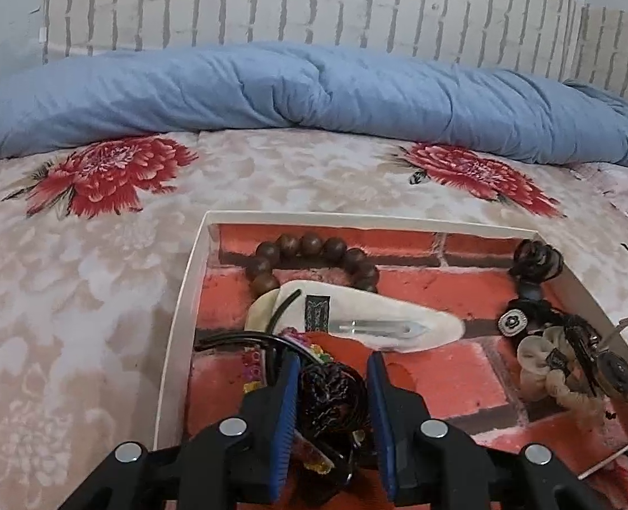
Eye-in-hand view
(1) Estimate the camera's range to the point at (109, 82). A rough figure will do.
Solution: 19 inches.
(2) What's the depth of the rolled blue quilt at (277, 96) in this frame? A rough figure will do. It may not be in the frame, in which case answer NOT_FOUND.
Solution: 21 inches.
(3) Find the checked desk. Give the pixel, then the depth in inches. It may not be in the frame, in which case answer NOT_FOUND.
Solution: NOT_FOUND
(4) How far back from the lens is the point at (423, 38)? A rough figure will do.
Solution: 35 inches.
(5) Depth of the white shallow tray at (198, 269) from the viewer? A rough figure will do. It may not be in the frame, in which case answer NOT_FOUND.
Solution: 9 inches.
